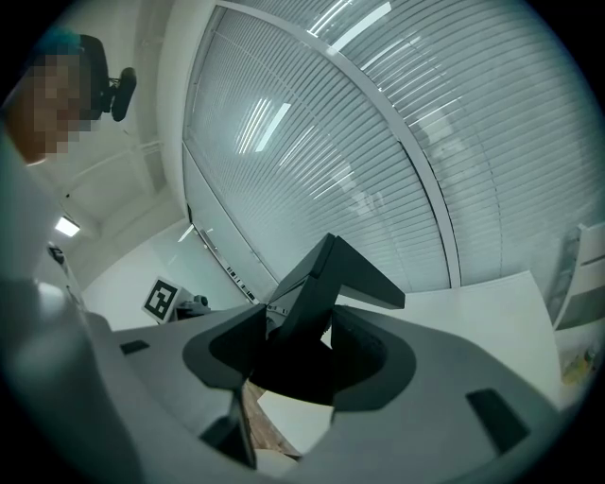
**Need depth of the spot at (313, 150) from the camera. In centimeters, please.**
43.9 cm

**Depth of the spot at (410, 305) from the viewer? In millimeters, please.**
404 mm

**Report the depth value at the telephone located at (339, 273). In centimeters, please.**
9.7 cm

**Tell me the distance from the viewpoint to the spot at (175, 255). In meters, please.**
2.263 m

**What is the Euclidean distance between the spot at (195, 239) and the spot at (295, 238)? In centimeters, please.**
289.4 cm

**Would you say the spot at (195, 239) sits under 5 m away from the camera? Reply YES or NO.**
YES

